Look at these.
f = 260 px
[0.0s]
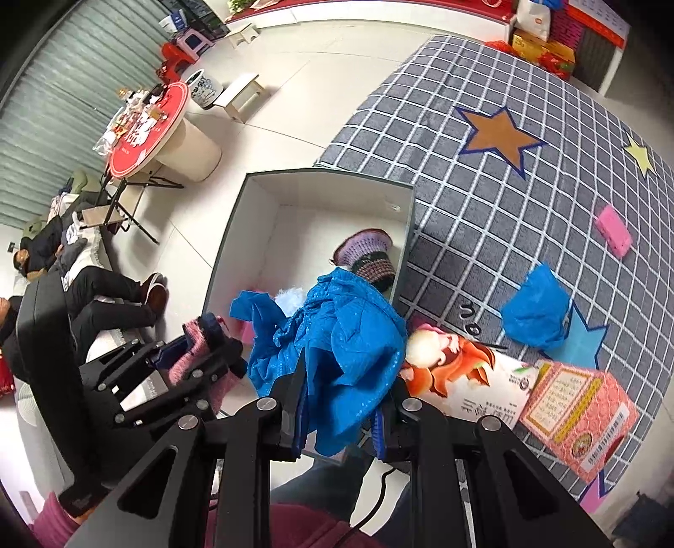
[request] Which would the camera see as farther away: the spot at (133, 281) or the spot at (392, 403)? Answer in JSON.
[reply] {"result": "spot at (133, 281)"}
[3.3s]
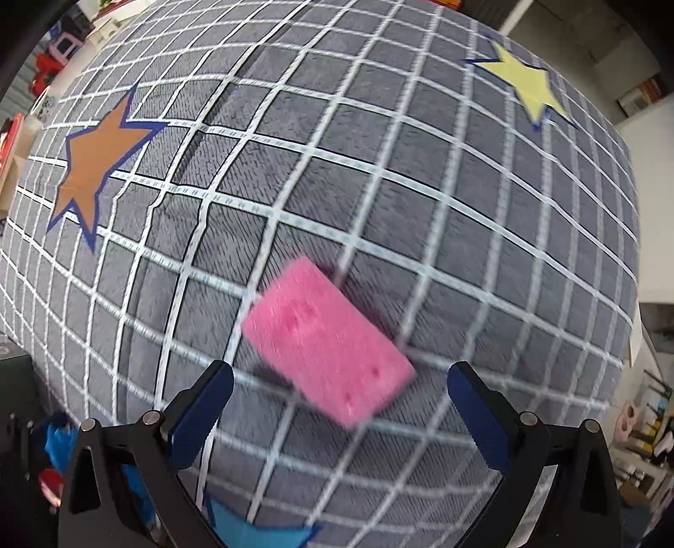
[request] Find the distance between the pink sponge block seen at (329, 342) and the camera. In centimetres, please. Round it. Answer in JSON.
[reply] {"result_cm": 11}
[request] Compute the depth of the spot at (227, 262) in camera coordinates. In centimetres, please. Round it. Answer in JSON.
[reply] {"result_cm": 13}
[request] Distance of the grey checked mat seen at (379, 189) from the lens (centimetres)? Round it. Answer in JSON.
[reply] {"result_cm": 13}
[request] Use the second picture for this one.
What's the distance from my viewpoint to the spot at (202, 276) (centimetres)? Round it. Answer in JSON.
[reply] {"result_cm": 13}
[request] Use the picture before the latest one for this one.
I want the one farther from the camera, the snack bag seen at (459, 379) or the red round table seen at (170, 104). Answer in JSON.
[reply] {"result": "red round table"}
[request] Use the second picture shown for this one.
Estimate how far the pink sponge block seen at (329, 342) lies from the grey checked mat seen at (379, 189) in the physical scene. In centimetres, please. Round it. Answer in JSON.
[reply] {"result_cm": 8}
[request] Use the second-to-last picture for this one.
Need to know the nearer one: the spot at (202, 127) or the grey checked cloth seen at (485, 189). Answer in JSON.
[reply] {"result": "grey checked cloth seen at (485, 189)"}
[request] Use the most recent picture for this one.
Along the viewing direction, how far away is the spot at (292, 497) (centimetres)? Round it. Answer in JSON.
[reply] {"result_cm": 13}
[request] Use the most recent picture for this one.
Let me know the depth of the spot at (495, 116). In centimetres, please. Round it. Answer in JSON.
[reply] {"result_cm": 13}
